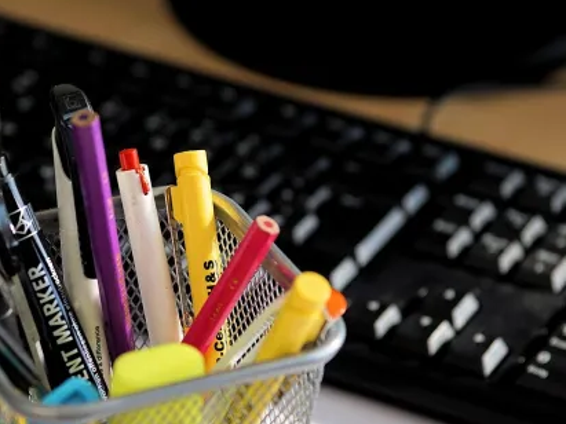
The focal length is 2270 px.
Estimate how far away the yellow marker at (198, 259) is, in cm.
65.5
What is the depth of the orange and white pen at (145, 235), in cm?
65.3
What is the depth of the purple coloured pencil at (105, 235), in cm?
63.5
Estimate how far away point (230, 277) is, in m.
0.630
